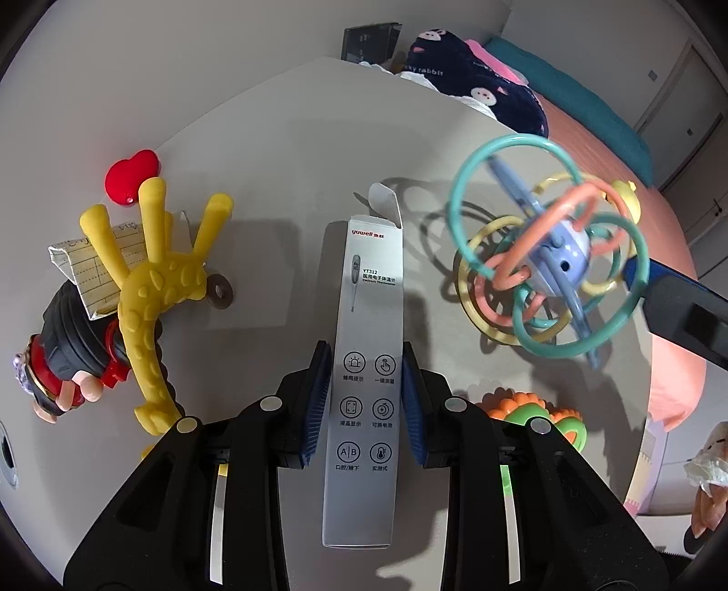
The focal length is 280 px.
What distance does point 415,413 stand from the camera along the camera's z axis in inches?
3.24

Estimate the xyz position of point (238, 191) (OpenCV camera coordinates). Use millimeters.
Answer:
(-81, -68, 159)

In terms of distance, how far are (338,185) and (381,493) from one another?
17.1 cm

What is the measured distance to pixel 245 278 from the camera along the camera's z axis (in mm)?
137

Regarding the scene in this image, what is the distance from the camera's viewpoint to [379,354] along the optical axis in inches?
4.39

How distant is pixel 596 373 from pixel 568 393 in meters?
0.038

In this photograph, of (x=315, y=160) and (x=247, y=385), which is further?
(x=315, y=160)

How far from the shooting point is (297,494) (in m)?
0.101

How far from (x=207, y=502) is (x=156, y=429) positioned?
3.7cm

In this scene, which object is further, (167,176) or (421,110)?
(421,110)

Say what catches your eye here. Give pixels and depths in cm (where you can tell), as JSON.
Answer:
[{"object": "small brown ring", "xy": [221, 289]}, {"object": "yellow giraffe toy", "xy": [155, 291], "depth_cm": 7.8}, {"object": "folded paper", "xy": [98, 268]}, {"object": "dark figurine", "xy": [68, 355]}, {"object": "rattle", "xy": [551, 255], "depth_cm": 8.9}, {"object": "white table", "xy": [282, 150], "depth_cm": 17.9}]

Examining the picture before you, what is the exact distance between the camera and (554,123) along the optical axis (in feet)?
2.894

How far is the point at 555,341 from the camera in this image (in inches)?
5.93

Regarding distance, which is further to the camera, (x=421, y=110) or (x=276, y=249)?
(x=421, y=110)

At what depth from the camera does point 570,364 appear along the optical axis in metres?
0.145

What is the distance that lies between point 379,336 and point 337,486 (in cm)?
6.4

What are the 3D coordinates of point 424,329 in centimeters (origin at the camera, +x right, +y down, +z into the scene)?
(3.1, 1.7, 14.0)

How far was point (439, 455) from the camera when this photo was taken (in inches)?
2.57
